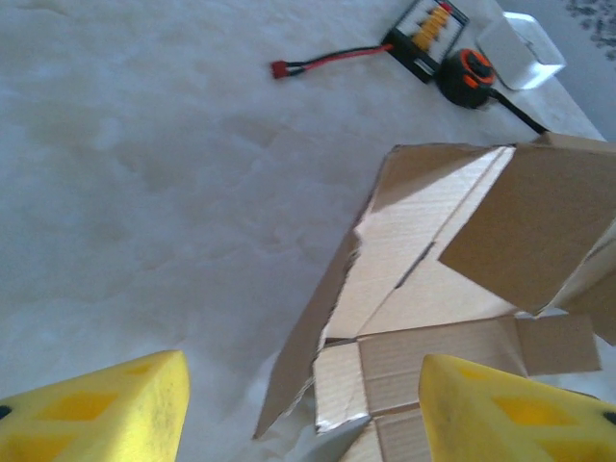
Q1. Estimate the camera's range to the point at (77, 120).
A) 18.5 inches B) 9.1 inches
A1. B

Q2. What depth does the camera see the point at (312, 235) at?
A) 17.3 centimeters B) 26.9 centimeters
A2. B

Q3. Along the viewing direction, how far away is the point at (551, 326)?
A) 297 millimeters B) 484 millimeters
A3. A

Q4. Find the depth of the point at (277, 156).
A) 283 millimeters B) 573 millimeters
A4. A

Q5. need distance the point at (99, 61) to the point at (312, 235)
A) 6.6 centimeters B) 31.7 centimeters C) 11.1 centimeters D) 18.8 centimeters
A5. D

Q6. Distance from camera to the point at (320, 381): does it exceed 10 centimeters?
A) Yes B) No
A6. A

